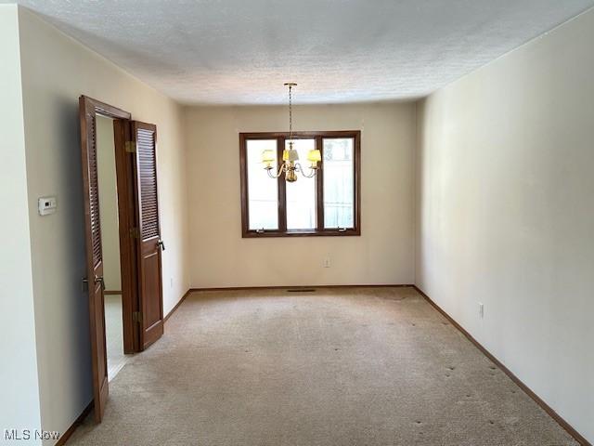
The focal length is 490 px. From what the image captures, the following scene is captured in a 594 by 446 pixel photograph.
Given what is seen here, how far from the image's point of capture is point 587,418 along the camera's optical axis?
280 cm

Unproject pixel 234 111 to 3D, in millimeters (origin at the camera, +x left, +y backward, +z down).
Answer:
(837, -6484, -1481)

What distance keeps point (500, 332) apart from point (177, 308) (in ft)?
12.0

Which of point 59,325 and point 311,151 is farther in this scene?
point 311,151

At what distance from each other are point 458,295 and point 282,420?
255cm

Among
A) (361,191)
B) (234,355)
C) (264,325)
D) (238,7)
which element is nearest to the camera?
(238,7)

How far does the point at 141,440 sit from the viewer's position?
2.94m

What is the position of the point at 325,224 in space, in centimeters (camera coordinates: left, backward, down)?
(-39, -673, 2)

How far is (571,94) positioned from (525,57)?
66 cm

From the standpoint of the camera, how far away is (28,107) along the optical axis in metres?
2.63

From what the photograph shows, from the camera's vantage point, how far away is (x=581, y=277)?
2.86 meters

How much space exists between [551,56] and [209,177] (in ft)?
14.8

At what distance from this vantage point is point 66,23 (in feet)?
9.39

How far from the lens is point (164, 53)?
3551mm

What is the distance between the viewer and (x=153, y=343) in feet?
15.2

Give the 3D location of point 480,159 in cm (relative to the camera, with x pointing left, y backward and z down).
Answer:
(-163, -432, -57)

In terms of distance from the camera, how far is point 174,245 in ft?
19.4

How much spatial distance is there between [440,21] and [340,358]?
2.75 m

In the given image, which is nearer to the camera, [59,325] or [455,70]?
[59,325]

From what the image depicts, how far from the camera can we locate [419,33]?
124 inches

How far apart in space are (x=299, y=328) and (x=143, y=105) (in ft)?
8.94

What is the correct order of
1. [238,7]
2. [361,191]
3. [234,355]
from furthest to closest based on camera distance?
[361,191], [234,355], [238,7]

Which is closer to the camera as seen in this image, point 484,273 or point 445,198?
point 484,273
